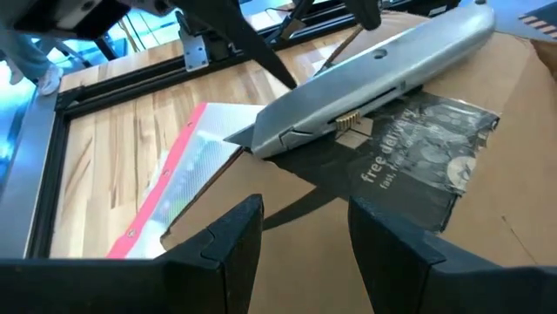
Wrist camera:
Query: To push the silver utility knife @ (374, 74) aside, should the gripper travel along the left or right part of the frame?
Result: right
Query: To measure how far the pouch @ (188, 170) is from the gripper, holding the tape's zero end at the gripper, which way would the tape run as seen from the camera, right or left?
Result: left
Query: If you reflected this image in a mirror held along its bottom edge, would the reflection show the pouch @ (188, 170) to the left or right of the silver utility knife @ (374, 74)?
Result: left
